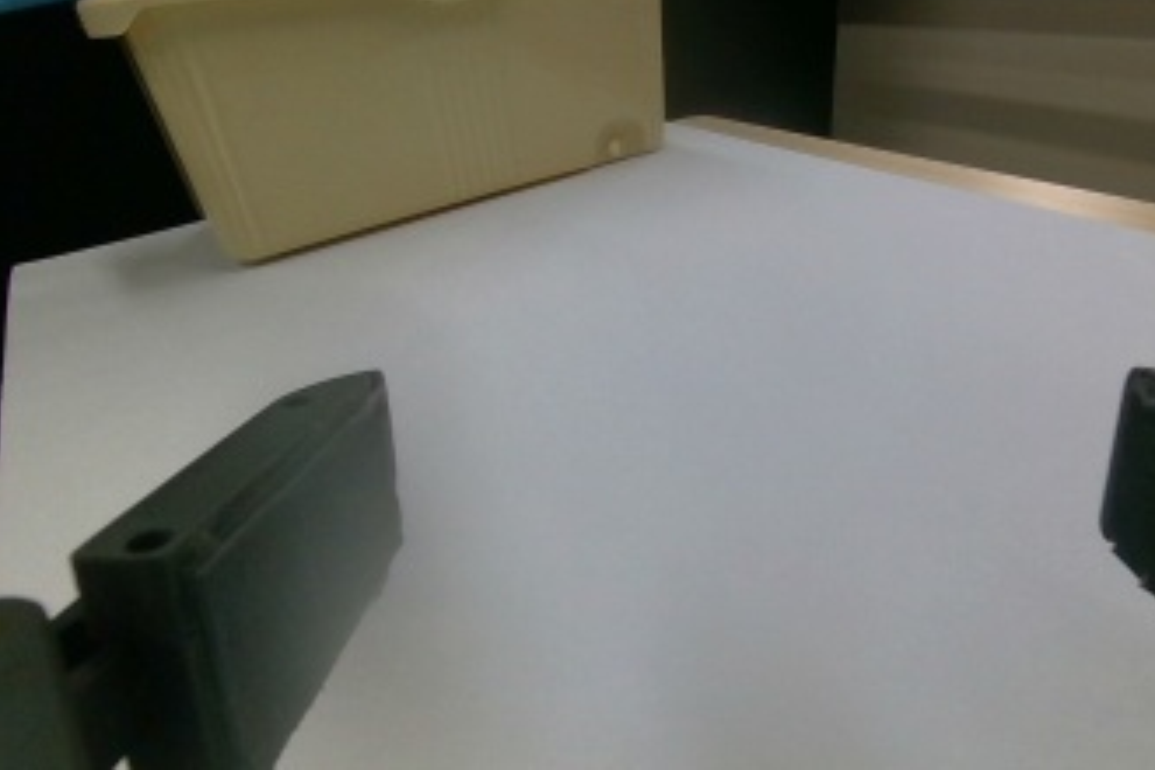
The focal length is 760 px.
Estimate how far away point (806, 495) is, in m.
0.25
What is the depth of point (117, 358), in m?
0.38
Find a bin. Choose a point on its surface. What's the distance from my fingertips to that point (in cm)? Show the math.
Where the fingertips would meet: at (741, 393), depth ≈ 11.2 cm
Bin: at (397, 78), depth ≈ 46.6 cm
Ahead = object depth − fingertip depth = 46.6 − 11.2 = 35.4 cm
Right of the fingertips ≈ -18.3 cm
Down from the fingertips ≈ -17.3 cm
Total distance = √(ahead² + right² + down²) = √(35.4² + (-18.3)² + (-17.3)²) = 43.4 cm
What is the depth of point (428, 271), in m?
0.44
